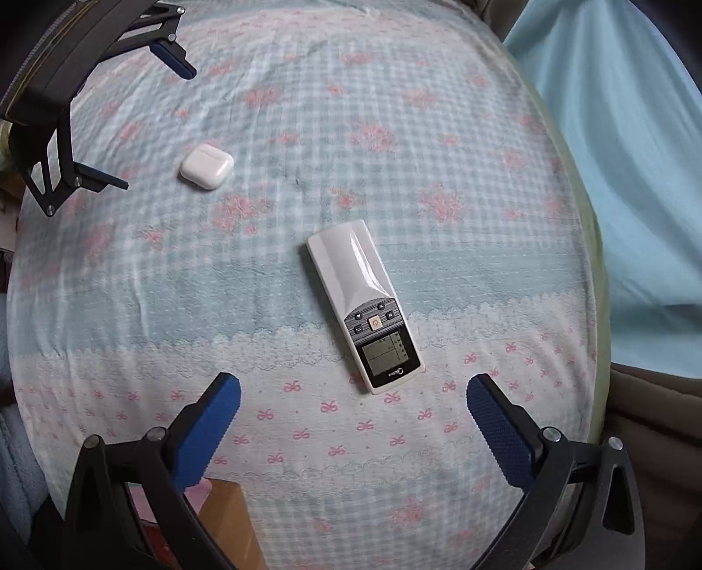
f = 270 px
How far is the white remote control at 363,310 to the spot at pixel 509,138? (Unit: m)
Roughly 0.338 m in a straight line.

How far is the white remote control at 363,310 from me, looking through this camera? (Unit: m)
Looks like 0.231 m.

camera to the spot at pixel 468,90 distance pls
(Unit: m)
Estimated at 0.292 m.

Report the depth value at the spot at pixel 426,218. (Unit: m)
Estimated at 0.262 m.

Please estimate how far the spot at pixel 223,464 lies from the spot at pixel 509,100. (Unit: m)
My estimate is 0.649 m.

